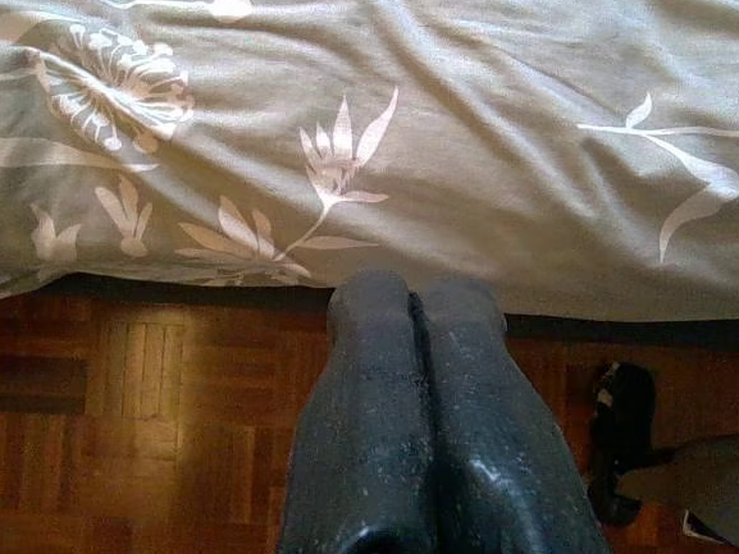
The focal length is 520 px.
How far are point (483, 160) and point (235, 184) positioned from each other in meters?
0.13

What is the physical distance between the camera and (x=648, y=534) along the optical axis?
71.7cm

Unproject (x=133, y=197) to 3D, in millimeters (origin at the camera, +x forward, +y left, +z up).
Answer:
(279, 128, 43)

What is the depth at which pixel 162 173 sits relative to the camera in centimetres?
27.1

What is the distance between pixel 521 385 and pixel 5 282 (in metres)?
0.37

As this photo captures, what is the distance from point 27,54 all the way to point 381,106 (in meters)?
0.18

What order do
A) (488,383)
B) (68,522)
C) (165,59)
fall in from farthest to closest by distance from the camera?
(68,522)
(165,59)
(488,383)

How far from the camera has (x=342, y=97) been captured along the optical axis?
0.878ft

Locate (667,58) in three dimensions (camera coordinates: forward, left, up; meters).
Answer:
(0.267, -0.156, 0.114)

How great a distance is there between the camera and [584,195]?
270mm

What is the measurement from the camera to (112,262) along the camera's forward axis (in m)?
0.31

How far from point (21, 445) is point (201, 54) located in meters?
0.72

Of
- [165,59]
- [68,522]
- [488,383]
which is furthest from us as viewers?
[68,522]

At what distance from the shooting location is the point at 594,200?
271mm

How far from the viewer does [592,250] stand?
28.3 centimetres

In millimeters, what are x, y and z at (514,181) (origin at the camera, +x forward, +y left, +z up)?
(268, -75, 50)

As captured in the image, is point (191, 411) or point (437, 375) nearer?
point (437, 375)

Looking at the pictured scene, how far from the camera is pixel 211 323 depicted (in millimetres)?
742

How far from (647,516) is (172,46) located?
2.631 feet

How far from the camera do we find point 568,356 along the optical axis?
728 mm

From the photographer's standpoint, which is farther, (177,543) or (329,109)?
(177,543)

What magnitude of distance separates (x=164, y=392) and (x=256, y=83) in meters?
0.59
